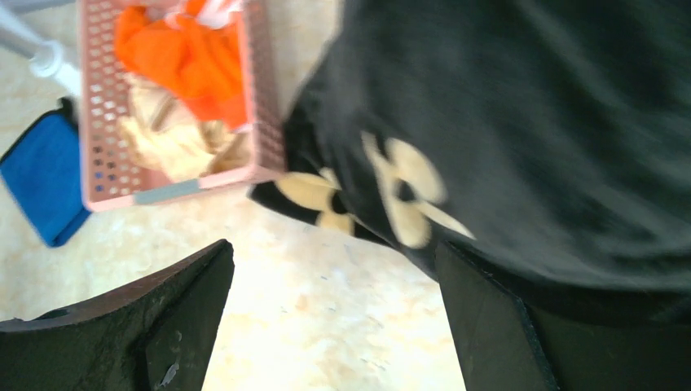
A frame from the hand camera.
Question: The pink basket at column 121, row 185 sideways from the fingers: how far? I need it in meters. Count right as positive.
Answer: -0.256

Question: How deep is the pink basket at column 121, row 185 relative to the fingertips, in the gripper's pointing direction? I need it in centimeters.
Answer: 19.3

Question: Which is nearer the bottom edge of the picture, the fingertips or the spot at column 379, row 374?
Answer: the spot at column 379, row 374

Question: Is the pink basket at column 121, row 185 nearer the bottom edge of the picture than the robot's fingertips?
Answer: no

